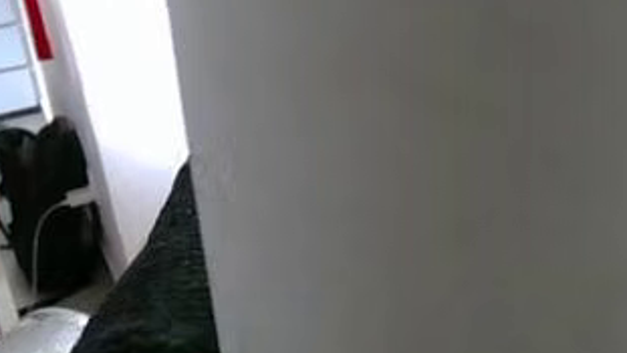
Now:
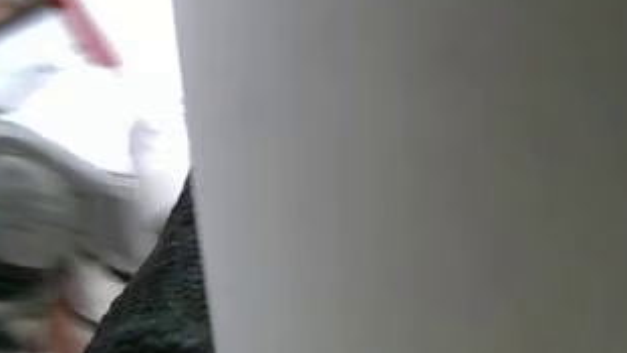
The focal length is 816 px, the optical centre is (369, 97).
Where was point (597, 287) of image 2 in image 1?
out of view
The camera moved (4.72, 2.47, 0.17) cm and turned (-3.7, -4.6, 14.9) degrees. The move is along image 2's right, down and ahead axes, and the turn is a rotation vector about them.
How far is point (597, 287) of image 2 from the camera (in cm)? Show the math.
In image 1: out of view, so can't triangulate
Depth by eye ≈ 4.7 cm
